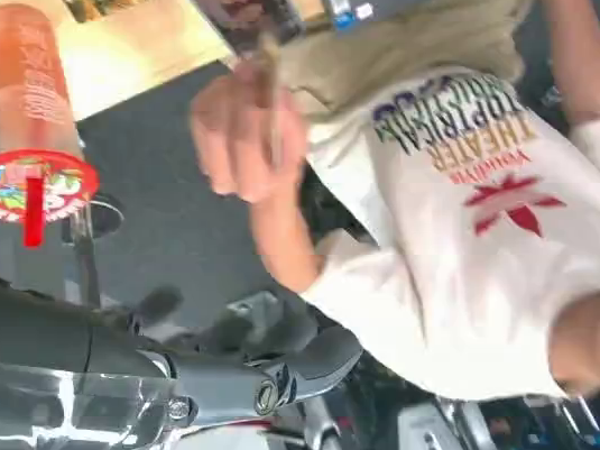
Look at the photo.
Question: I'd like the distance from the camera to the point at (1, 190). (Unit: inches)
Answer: 13.0 in

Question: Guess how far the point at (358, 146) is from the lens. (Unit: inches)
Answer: 34.7 in

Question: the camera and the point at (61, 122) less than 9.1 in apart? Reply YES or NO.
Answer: NO

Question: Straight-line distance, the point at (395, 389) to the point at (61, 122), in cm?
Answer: 172.7 cm

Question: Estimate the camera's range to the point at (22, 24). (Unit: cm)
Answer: 38.6 cm

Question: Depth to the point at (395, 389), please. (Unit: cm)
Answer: 184.4 cm

